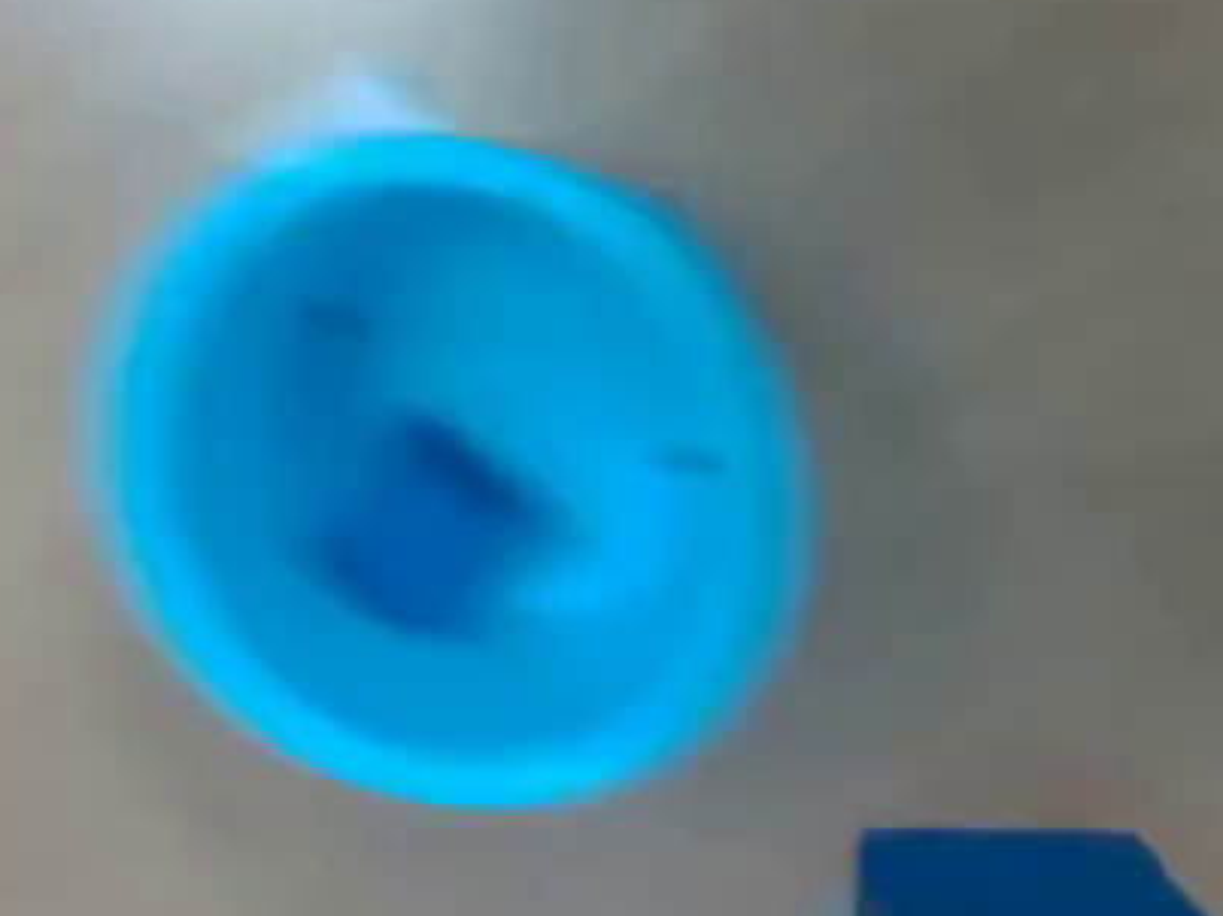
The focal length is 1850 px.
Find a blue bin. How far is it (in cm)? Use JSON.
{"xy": [450, 483], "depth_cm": 33.5}
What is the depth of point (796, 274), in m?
0.330
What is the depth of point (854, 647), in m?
0.347
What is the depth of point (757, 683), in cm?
35.1
